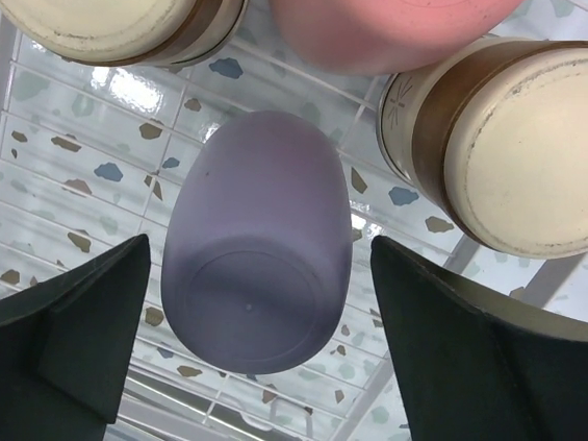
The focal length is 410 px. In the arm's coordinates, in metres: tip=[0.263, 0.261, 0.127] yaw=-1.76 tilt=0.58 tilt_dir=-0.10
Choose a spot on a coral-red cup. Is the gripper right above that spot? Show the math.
Coral-red cup: at (362, 7)
Spot straight below the gripper: (259, 246)
Gap right in the image ≈ 0.026 m
Gap up in the image ≈ 0.074 m
Image right, in the arm's axes = (cos(yaw), sin(yaw)) = (cos(-1.76), sin(-1.76)) = (-0.188, -0.982)
Image up, in the arm's axes = (-sin(yaw), cos(yaw)) = (0.982, -0.188)
Move = gap right × image right + gap up × image up = 0.026 × (-0.188, -0.982) + 0.074 × (0.982, -0.188) = (0.068, -0.039) m
Goal = tip + move = (0.263, 0.261) + (0.068, -0.039) = (0.331, 0.222) m
Length of the move = √(0.068² + (-0.039)²) = 0.078 m
Lined up (within 0.02 m)? 0.078 ≥ 0.02, so no
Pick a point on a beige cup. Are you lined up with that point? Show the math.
Beige cup: at (482, 127)
Spot straight below the gripper: (259, 246)
Gap right in the image ≈ 0.065 m
Gap up in the image ≈ 0.046 m
Image right, in the arm's axes = (cos(yaw), sin(yaw)) = (cos(-1.76), sin(-1.76)) = (-0.188, -0.982)
Image up, in the arm's axes = (-sin(yaw), cos(yaw)) = (0.982, -0.188)
Move = gap right × image right + gap up × image up = 0.065 × (-0.188, -0.982) + 0.046 × (0.982, -0.188) = (0.033, -0.072) m
Goal = tip + move = (0.263, 0.261) + (0.033, -0.072) = (0.296, 0.189) m
Length of the move = √(0.033² + (-0.072)²) = 0.079 m
Lined up (within 0.02 m)? 0.079 ≥ 0.02, so no
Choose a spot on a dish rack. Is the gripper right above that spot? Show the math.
Dish rack: at (64, 167)
Spot straight below the gripper: (259, 246)
Gap right in the image ≈ -0.137 m
Gap up in the image ≈ 0.001 m
Image right, in the arm's axes = (cos(yaw), sin(yaw)) = (cos(-1.76), sin(-1.76)) = (-0.188, -0.982)
Image up, in the arm's axes = (-sin(yaw), cos(yaw)) = (0.982, -0.188)
Move = gap right × image right + gap up × image up = -0.137 × (-0.188, -0.982) + 0.001 × (0.982, -0.188) = (0.027, 0.134) m
Goal = tip + move = (0.263, 0.261) + (0.027, 0.134) = (0.290, 0.395) m
Length of the move = √(0.027² + 0.134²) = 0.137 m
Lined up (within 0.02 m)? 0.137 ≥ 0.02, so no
